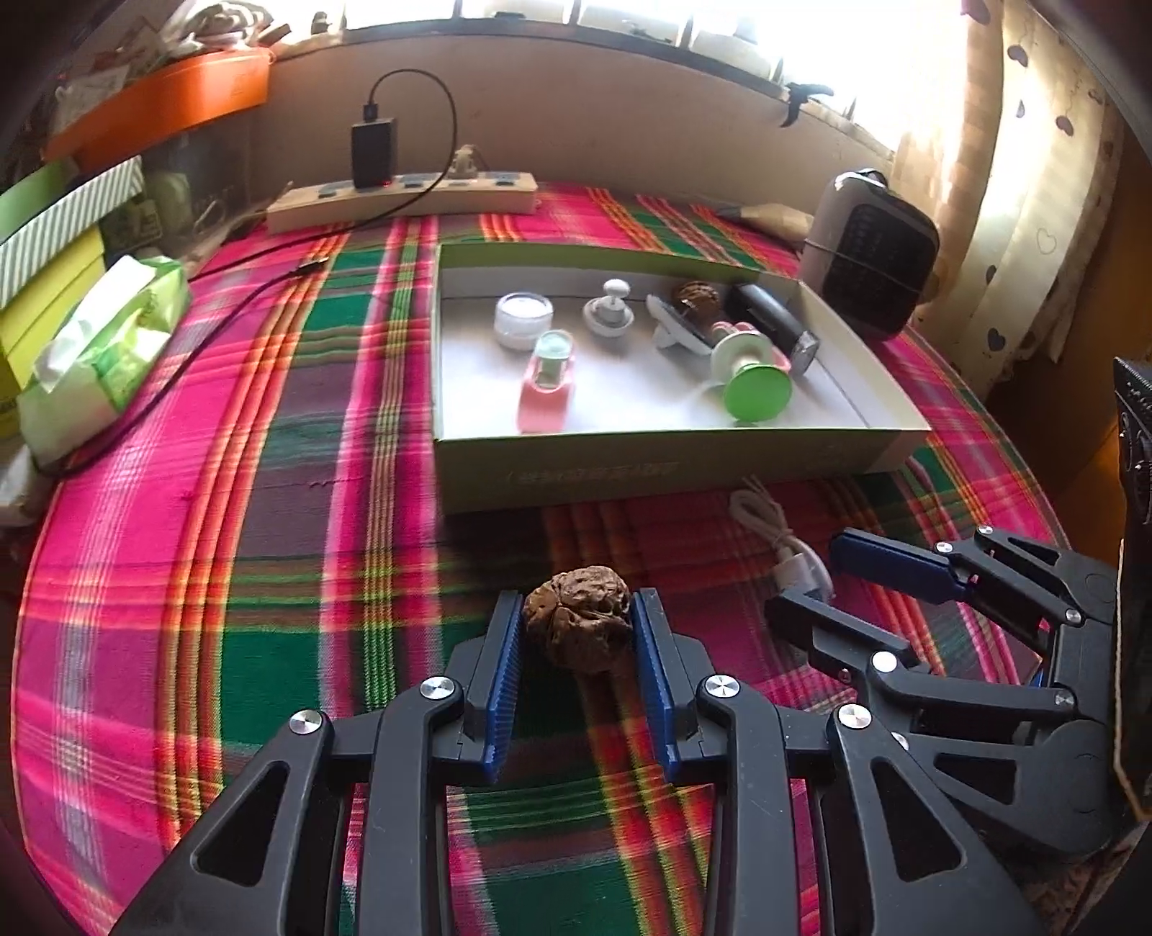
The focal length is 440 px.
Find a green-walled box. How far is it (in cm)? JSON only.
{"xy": [648, 469], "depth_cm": 14.5}
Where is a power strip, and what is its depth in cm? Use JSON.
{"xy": [402, 192], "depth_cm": 29.5}
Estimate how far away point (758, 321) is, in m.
0.23
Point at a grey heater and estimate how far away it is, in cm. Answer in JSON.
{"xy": [874, 266], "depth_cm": 25.5}
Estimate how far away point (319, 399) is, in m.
0.17
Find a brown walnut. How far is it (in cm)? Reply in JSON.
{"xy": [579, 634], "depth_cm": 9.8}
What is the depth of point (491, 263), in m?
0.21
